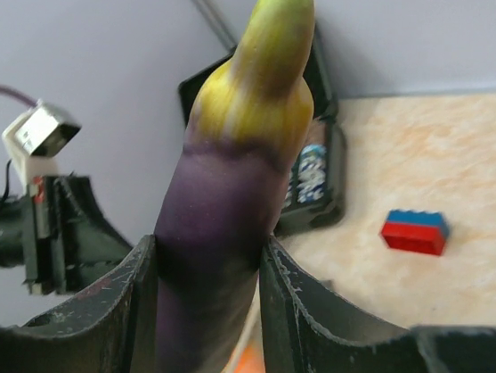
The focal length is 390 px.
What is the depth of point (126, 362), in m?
0.072
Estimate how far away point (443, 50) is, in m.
0.595
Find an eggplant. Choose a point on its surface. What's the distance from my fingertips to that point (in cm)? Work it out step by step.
Where the fingertips would meet: at (213, 243), depth: about 14.9 cm
Eggplant: at (250, 116), depth: about 10.2 cm
Forward = object depth - fingertip depth = 10.2 - 14.9 = -4.7 cm
Right of the fingertips: about 1.1 cm
Down from the fingertips: about -4.0 cm
Straight-line distance = sqrt(forward^2 + right^2 + down^2) = sqrt((-4.7)^2 + 1.1^2 + (-4.0)^2) = 6.3 cm
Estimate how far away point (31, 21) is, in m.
0.715
